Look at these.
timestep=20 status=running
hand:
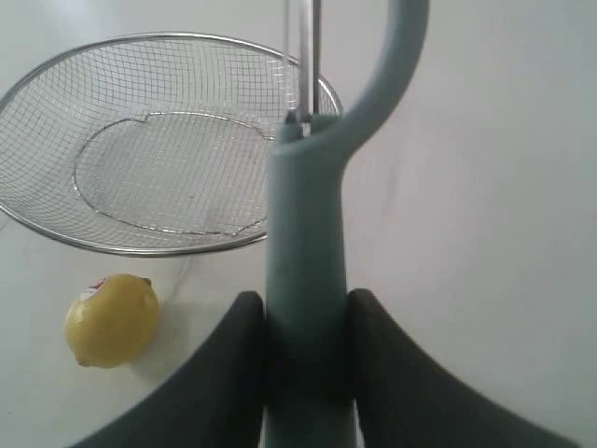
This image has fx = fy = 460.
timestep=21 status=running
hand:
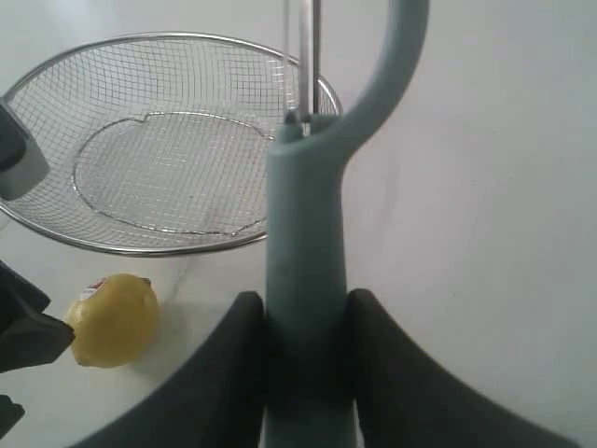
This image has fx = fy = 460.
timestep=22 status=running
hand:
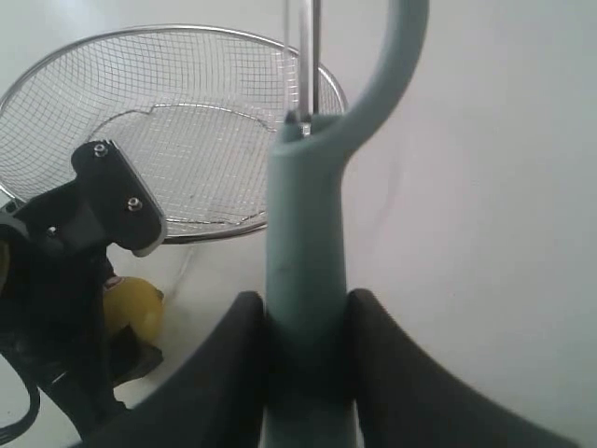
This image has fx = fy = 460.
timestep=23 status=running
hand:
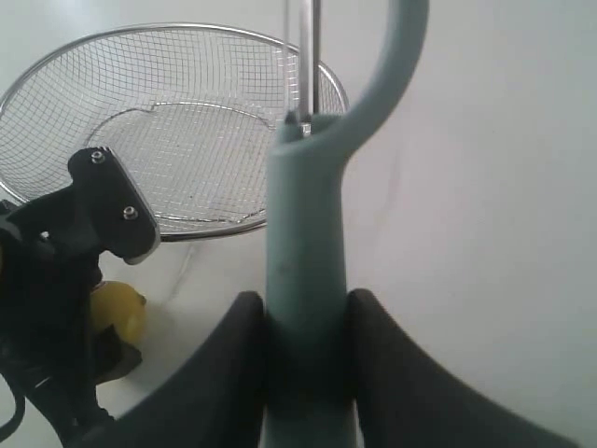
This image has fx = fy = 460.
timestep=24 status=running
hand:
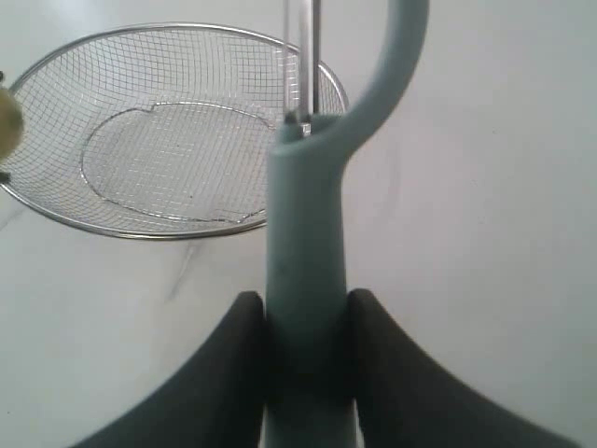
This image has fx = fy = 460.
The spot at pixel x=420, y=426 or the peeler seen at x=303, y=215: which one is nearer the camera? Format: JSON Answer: {"estimate": "spot at pixel x=420, y=426"}
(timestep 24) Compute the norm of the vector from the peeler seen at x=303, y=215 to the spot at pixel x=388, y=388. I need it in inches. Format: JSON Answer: {"estimate_in": 1.6}
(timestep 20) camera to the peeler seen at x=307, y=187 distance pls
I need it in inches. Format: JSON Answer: {"estimate_in": 4.0}
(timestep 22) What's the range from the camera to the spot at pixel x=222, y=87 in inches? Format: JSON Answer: {"estimate_in": 18.0}
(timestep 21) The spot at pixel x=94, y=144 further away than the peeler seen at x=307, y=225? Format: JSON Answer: {"estimate": true}
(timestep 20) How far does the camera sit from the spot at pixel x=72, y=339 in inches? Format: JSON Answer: {"estimate_in": 11.9}
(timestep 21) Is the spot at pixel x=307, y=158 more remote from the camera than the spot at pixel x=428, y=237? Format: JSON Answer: {"estimate": false}
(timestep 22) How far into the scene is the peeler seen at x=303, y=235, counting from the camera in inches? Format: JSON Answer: {"estimate_in": 4.0}
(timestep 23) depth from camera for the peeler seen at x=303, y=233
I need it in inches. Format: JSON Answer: {"estimate_in": 4.0}
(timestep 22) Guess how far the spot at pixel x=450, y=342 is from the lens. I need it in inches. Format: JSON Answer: {"estimate_in": 12.6}
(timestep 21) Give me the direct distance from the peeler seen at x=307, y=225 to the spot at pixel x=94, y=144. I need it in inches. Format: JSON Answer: {"estimate_in": 16.4}
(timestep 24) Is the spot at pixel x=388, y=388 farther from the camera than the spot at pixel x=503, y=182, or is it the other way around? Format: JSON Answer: {"estimate": "spot at pixel x=503, y=182"}
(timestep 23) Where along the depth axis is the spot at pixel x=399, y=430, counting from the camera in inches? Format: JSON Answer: {"estimate_in": 2.5}
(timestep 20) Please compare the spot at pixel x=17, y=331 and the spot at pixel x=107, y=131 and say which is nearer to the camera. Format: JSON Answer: {"estimate": "spot at pixel x=17, y=331"}
